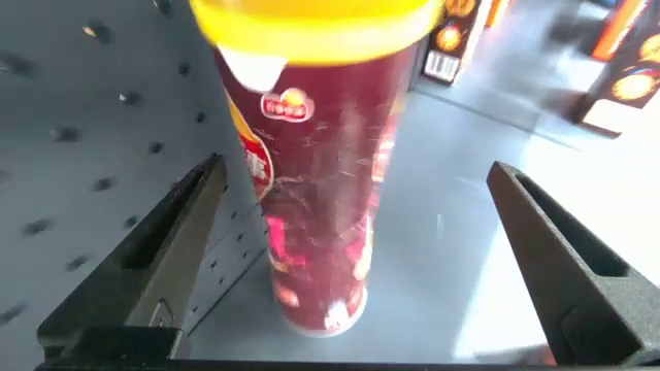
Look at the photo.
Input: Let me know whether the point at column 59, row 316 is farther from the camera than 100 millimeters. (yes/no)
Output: no
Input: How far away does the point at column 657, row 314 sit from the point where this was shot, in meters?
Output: 0.068 meters
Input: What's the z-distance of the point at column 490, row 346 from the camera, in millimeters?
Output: 241 millimeters
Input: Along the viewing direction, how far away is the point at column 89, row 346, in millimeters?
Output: 61 millimeters
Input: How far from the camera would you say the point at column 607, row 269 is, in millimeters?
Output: 80 millimeters
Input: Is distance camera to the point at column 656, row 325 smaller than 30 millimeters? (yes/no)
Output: no
